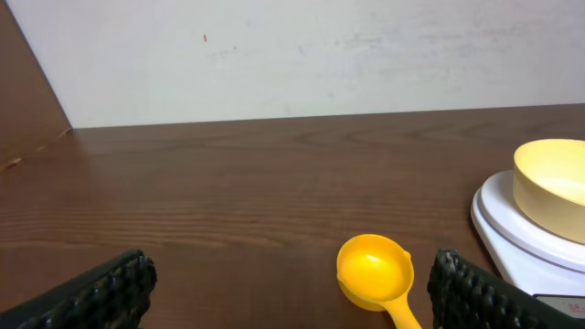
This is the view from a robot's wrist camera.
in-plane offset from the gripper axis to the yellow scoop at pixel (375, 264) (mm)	right by 79, down by 141
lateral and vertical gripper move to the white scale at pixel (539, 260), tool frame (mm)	right by 209, down by 110
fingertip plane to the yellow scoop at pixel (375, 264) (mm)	145
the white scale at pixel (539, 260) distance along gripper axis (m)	0.118
